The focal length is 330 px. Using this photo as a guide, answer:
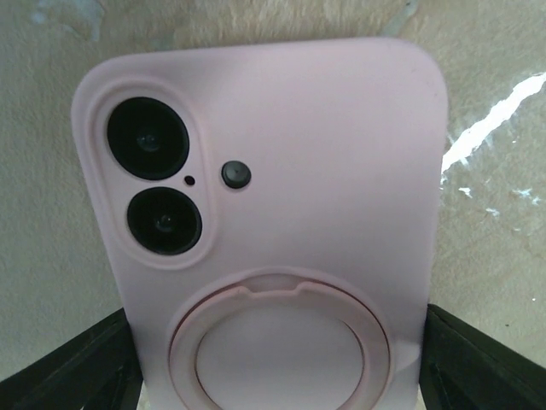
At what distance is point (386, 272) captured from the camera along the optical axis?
0.07 m

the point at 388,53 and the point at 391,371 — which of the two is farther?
the point at 391,371

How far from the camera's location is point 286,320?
0.253 ft

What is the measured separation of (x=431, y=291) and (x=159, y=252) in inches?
2.84

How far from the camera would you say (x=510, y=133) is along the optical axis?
0.08m

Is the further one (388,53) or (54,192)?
(54,192)

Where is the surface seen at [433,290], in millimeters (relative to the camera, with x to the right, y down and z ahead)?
(44, 23, 91)

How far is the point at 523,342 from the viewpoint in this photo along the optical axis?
0.319ft

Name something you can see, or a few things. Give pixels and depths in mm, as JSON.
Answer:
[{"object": "pink phone case", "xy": [281, 171], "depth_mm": 67}]

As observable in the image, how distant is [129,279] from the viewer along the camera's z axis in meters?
0.08

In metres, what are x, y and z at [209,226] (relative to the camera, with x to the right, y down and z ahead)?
(-0.014, 0.004, 0.071)

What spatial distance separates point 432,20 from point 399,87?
0.02 metres

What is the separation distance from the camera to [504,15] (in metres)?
0.07

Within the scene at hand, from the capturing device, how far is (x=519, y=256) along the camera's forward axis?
0.288ft

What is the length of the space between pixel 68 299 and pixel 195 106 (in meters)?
0.07

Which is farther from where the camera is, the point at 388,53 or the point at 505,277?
the point at 505,277

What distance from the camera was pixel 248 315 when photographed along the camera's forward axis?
3.02 inches

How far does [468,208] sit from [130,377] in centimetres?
9.5
